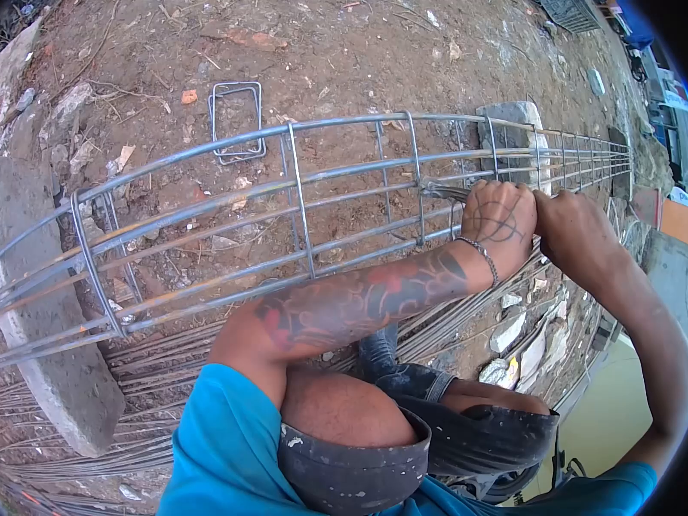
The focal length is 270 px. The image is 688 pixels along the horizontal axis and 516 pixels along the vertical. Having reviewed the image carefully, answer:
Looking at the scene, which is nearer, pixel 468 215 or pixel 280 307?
pixel 280 307

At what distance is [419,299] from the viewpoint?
200 mm

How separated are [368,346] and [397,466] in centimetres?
41.2

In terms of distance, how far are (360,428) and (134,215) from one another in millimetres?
527

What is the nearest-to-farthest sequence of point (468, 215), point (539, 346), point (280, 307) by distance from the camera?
1. point (280, 307)
2. point (468, 215)
3. point (539, 346)

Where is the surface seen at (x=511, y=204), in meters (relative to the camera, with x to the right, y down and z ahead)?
(0.152, -0.048, 0.201)

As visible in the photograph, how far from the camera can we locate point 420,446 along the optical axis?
12.7 cm

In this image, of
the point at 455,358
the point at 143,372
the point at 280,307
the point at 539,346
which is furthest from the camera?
the point at 539,346

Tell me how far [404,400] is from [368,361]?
12.5cm

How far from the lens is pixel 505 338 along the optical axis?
830 mm

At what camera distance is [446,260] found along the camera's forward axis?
20.7 centimetres

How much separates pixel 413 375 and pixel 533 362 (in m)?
0.968

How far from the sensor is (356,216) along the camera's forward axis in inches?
22.47

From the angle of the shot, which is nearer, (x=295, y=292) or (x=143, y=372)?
(x=295, y=292)

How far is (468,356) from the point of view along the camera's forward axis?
0.844 m

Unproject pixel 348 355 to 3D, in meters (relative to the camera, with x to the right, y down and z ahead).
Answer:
(0.013, 0.230, 0.600)

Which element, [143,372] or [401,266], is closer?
[401,266]

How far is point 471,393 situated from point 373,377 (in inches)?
8.23

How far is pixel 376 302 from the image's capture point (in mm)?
198

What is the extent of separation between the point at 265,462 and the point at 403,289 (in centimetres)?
15.8

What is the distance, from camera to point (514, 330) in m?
0.845

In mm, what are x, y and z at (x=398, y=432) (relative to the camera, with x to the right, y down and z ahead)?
(38, 112, 141)

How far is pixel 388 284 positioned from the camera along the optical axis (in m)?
0.201
